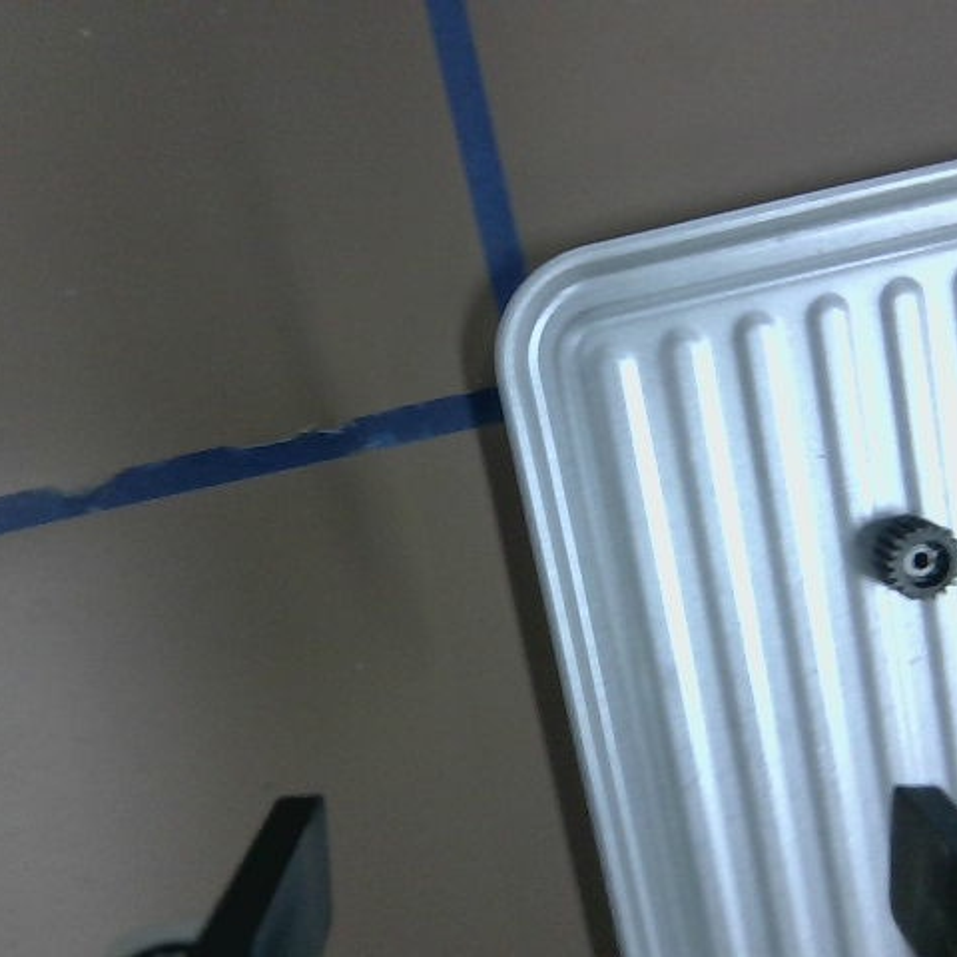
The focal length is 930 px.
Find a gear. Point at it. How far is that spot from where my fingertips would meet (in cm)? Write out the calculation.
Where the fingertips would meet: pixel (602, 812), depth ≈ 16.0 cm
Gear: pixel (918, 557), depth ≈ 25.7 cm
Ahead = object depth − fingertip depth = 25.7 − 16.0 = 9.7 cm
Right of the fingertips ≈ 9.5 cm
Down from the fingertips ≈ -3.6 cm
Total distance = √(ahead² + right² + down²) = √(9.7² + 9.5² + (-3.6)²) = 14.0 cm
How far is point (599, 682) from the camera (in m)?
0.263
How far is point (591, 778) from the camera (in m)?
0.265
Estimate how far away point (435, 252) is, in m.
0.246
